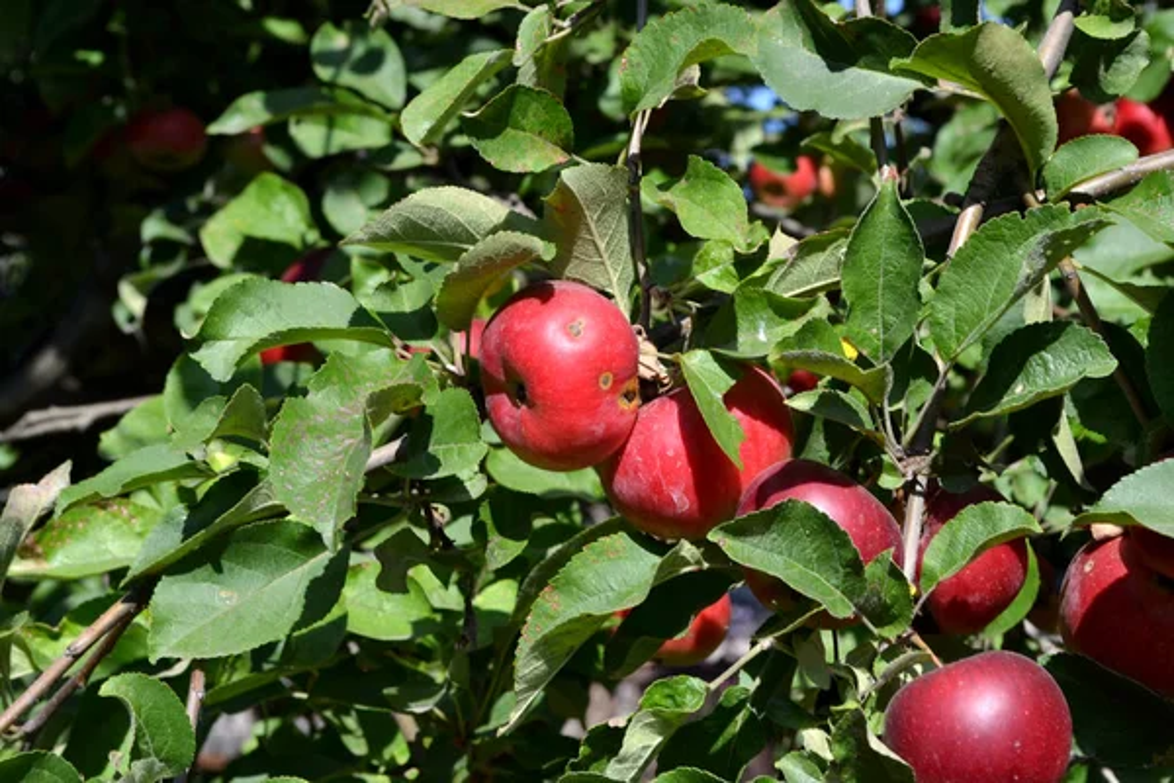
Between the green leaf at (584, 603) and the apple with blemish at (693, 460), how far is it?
Roughly 7.2 cm.
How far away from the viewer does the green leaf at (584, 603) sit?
Roughly 82.9 cm.
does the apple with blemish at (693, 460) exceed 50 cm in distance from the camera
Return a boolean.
True
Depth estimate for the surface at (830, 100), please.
Roughly 91.3 cm.
